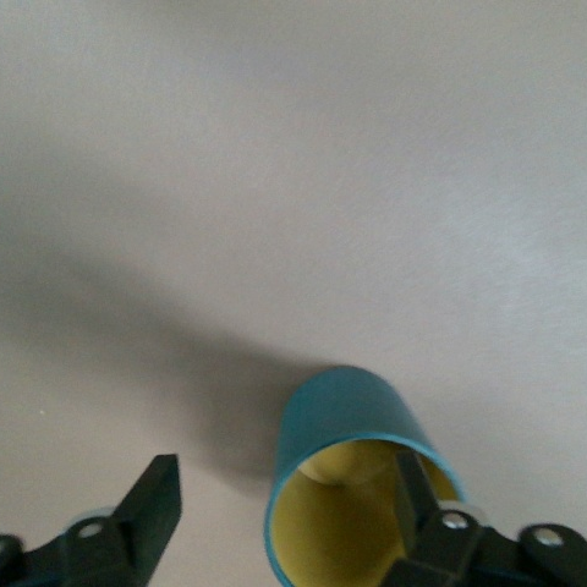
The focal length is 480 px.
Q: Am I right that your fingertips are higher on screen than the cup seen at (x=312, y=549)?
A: Yes
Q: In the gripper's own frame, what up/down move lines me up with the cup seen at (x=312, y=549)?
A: 5.4 centimetres down
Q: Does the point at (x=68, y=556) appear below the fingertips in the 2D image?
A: Yes
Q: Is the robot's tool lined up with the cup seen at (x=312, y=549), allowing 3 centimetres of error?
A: No
